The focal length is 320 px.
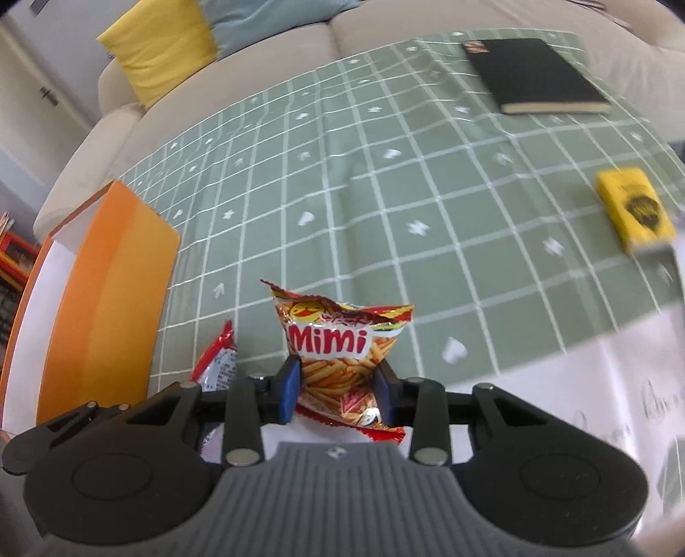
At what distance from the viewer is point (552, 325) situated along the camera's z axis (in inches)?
6.89

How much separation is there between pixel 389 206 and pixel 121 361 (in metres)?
0.284

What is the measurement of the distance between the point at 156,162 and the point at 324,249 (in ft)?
1.649

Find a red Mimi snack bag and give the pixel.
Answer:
(341,343)

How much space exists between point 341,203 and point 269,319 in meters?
0.121

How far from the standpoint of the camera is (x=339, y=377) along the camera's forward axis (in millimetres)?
133

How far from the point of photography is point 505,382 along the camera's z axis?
173 millimetres

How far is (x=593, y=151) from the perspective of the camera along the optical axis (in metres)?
0.215

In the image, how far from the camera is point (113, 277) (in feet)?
0.834

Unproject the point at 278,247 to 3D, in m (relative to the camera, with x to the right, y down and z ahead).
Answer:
(-0.054, -0.038, 0.290)

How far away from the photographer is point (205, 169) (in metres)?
0.424

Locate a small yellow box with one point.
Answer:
(636, 208)

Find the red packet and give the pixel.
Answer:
(218, 360)

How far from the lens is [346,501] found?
4.5 centimetres

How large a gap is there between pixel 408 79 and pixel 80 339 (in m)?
0.475

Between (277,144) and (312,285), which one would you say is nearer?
(312,285)

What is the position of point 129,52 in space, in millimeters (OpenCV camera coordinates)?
(-719, -812, 694)

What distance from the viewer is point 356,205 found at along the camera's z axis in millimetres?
278

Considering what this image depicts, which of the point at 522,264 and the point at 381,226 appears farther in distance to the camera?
the point at 381,226
